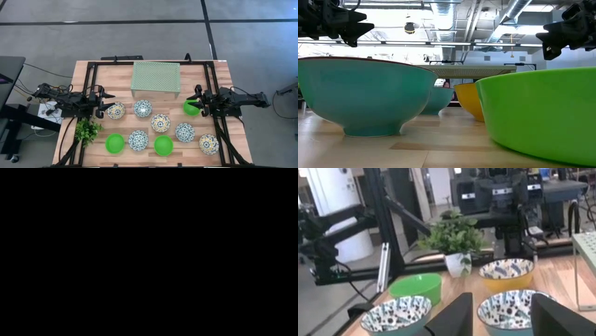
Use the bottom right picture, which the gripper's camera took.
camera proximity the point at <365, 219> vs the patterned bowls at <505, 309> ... patterned bowls at <505, 309>
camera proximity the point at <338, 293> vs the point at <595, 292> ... point at <595, 292>
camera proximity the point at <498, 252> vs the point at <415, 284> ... point at <415, 284>
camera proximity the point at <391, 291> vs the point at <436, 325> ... point at <436, 325>
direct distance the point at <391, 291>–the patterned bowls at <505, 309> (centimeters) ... 27.8
